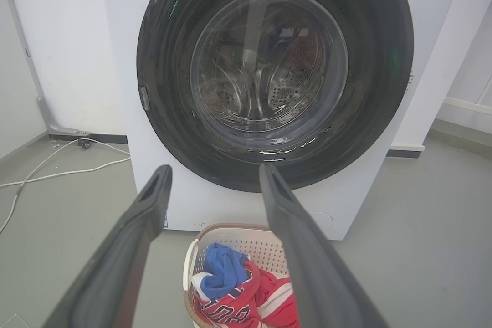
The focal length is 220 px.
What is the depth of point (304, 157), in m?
0.489
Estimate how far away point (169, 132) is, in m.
0.479
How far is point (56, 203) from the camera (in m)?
0.827
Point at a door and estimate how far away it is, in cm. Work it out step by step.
Location: (166, 91)
Endpoints: (140, 96), (402, 96)
Size in pixels = 402 - 140 = 262 px
True size ≈ 48.8 cm
Depth = focal length · true size / size in pixels = 220 · 48.8 / 262 = 41.0 cm
